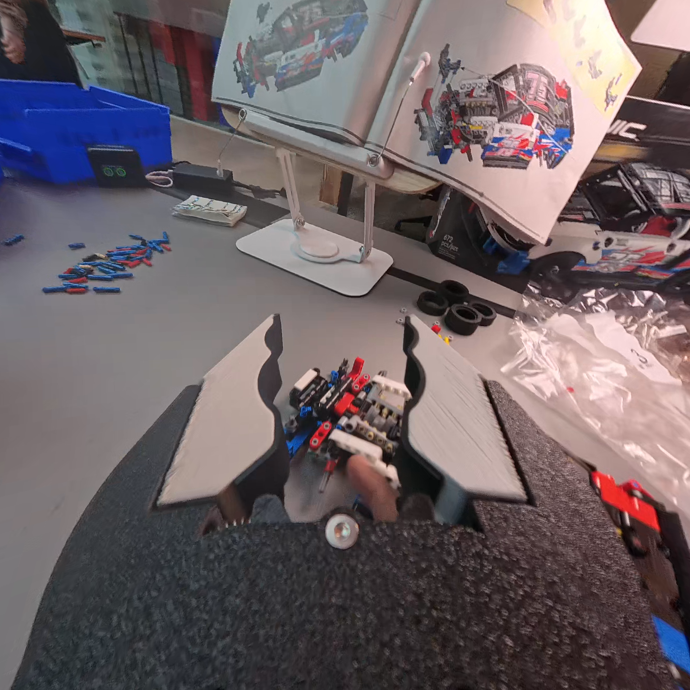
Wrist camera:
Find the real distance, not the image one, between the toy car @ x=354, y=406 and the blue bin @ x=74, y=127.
Around 661 millimeters.
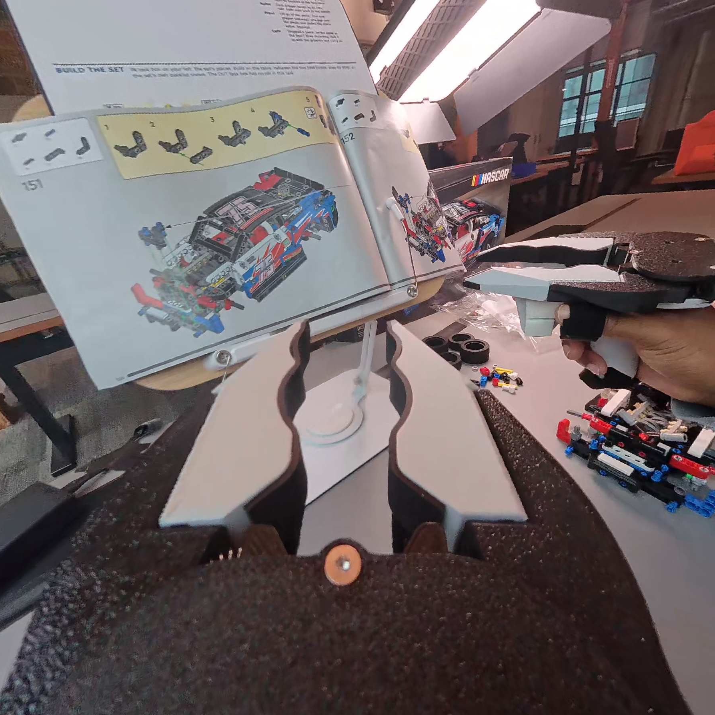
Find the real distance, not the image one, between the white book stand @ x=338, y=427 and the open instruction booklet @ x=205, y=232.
Around 251 millimeters.
